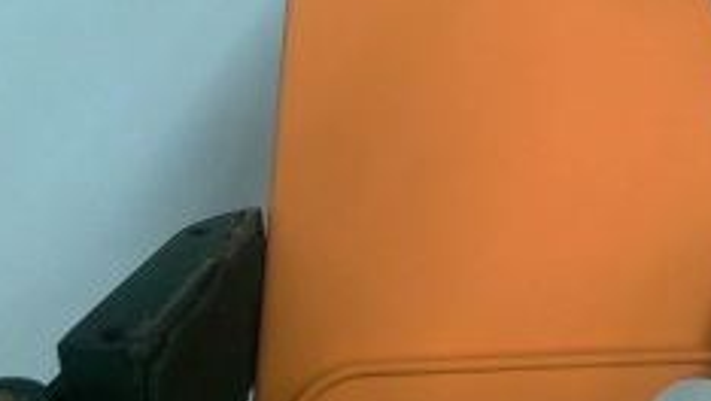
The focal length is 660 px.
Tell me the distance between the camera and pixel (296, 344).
Pixel (296, 344) is at a depth of 7.8 centimetres.

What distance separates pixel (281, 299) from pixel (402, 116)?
Measured in 3D, the distance from pixel (281, 299) to pixel (402, 116) is 2.8 centimetres.

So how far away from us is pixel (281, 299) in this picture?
By my estimate, pixel (281, 299) is 8.1 centimetres from the camera.

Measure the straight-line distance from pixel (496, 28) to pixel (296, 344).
The real-world distance between pixel (496, 28) and pixel (296, 344) is approximately 5.1 centimetres.

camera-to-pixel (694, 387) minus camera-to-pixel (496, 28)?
Depth-wise, pixel (694, 387) exceeds pixel (496, 28) by 6.0 centimetres.

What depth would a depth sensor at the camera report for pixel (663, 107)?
Looking through the camera, pixel (663, 107) is about 8.4 centimetres away.

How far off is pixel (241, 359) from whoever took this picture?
Along the camera's viewing axis, pixel (241, 359) is 8.0 centimetres out.

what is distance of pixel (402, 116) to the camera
The depth at pixel (402, 116) is 8.8 centimetres.

